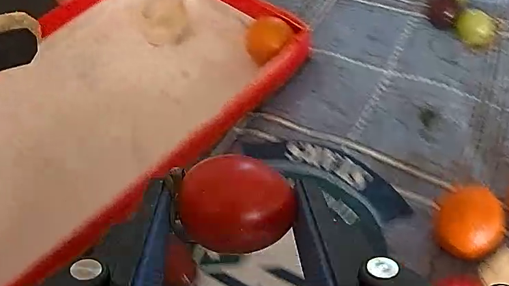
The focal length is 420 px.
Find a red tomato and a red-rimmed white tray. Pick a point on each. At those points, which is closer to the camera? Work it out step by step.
Red tomato: at (236, 204), depth ≈ 10.6 cm
Red-rimmed white tray: at (12, 179), depth ≈ 26.0 cm
Comparison: 10.6 < 26.0
Answer: red tomato
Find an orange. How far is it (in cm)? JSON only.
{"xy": [471, 220], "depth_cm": 16.5}
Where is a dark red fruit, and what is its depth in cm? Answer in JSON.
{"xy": [444, 10], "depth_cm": 28.2}
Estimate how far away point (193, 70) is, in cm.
30.8
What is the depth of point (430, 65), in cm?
27.1
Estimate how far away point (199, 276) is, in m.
0.204
